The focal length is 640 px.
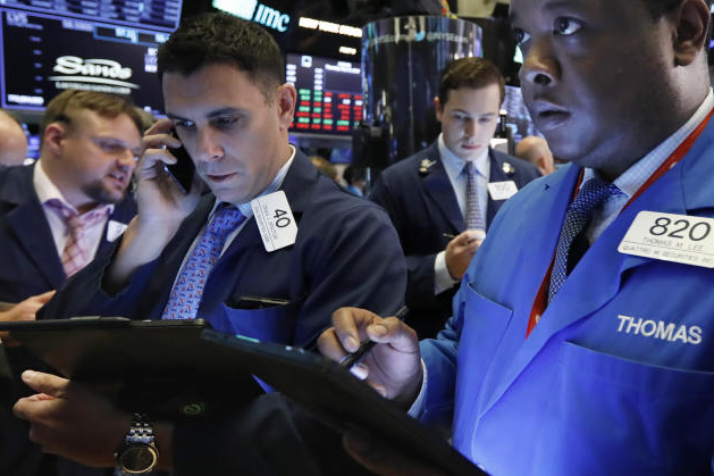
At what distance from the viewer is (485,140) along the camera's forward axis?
2791 mm

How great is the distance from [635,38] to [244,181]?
100 centimetres

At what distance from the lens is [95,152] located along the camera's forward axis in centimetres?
274

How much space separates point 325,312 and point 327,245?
0.16 metres

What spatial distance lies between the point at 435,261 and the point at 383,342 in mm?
1533

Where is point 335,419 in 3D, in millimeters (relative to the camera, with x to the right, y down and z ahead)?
(-24, 207, 742)

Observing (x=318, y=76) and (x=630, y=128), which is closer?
(x=630, y=128)

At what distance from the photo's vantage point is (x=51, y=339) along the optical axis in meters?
0.94

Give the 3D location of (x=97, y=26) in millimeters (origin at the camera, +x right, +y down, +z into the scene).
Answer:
(-1733, -1415, 4407)

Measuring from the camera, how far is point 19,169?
2772 mm

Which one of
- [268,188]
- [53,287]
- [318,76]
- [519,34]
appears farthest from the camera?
[318,76]

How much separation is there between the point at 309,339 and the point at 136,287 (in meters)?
0.56

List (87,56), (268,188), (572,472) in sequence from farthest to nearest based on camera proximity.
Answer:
(87,56)
(268,188)
(572,472)

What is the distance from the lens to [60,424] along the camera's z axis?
1.10 m

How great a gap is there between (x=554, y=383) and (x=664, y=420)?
0.51 feet

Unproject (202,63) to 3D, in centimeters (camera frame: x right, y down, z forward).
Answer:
(-38, -43, 160)

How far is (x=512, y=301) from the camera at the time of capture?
1.07 meters

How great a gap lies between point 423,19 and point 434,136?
639mm

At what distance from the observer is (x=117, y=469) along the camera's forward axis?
1.33m

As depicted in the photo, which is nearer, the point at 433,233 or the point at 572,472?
the point at 572,472

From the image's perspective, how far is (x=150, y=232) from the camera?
1.70 metres

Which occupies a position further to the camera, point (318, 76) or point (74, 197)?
point (318, 76)

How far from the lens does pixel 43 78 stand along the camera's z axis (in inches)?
168
